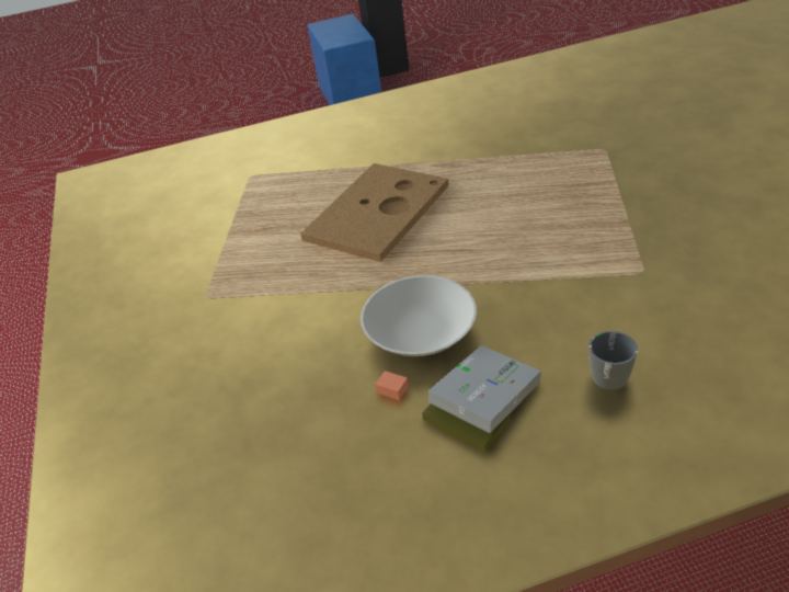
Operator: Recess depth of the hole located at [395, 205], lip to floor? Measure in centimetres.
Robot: 0.9 centimetres
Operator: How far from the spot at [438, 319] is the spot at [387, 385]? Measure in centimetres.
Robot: 13.3 centimetres
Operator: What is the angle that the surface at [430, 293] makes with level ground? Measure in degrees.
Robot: 41 deg
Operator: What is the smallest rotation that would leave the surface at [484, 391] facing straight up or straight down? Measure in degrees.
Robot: 10 deg
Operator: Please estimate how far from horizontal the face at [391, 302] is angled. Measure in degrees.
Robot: 41 deg
